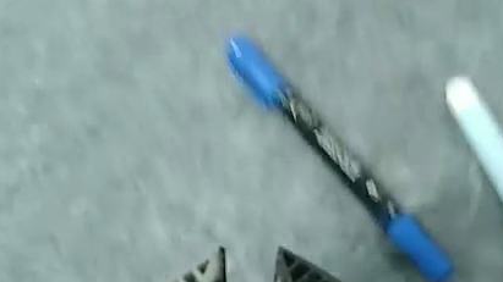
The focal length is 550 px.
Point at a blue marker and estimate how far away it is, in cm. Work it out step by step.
Location: (334, 158)
Edge pixels: (228, 41), (447, 281)
Size in pixels = √((447 − 228)² + (281 − 41)²) = 325 px
Real size ≈ 13.0 cm
Distance from the camera = focal length × real size / size in pixels = 550 × 13.0 / 325 = 22.0 cm
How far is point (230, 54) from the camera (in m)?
0.234
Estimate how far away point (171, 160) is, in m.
0.232
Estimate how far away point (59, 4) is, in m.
0.277
